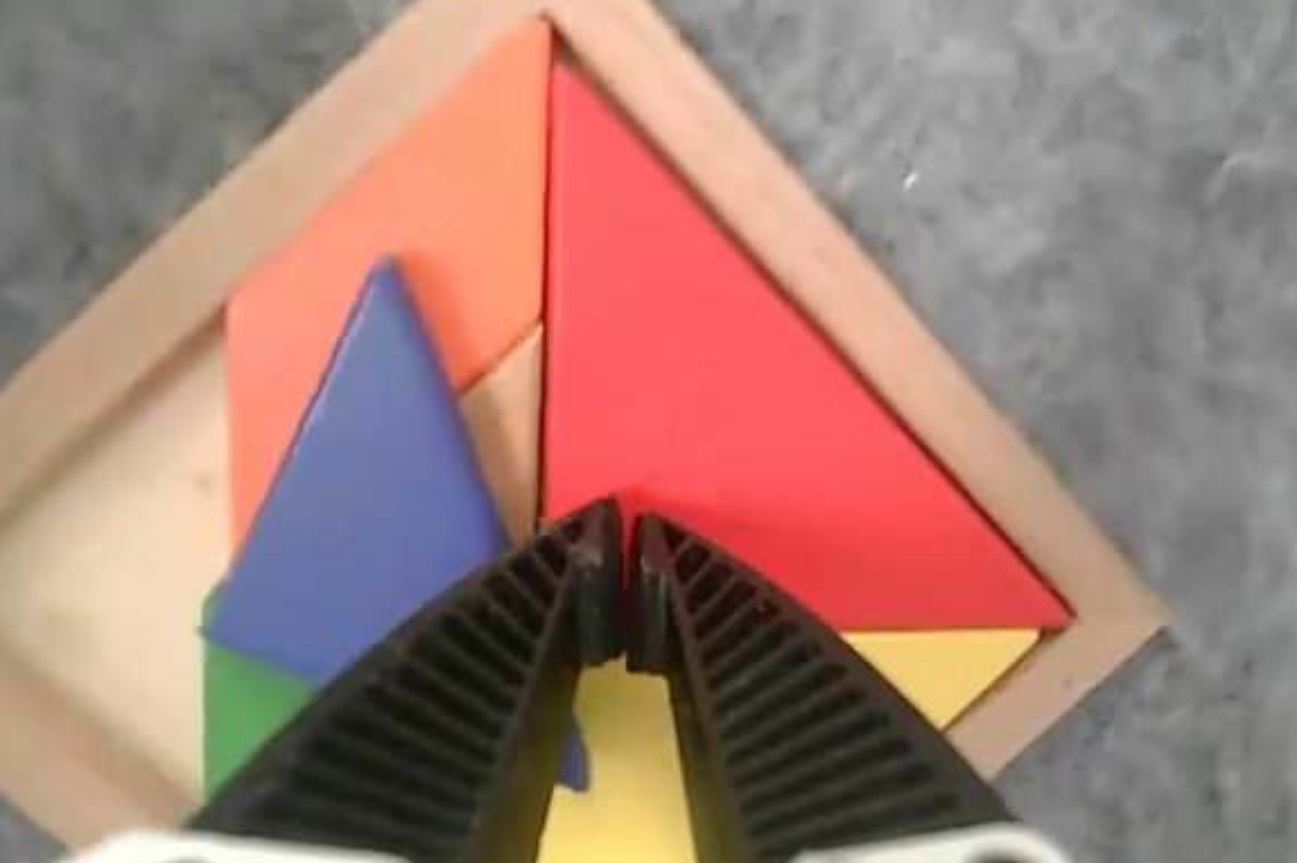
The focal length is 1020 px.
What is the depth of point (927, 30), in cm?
13.1
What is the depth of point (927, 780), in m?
0.083
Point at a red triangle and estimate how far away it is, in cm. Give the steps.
Position in the image: (697, 401)
Endpoints: (628, 511), (818, 337)
Size in the image = sqrt((818 - 628)^2 + (511 - 337)^2) = 258 px
True size ≈ 3.2 cm
Depth = focal length * true size / size in the image = 1020 * 3.2 / 258 = 12.7 cm
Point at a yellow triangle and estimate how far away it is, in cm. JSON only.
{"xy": [617, 852], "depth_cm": 13.3}
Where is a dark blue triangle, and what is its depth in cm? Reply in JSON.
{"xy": [376, 518], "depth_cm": 11.5}
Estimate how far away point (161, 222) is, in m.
0.122
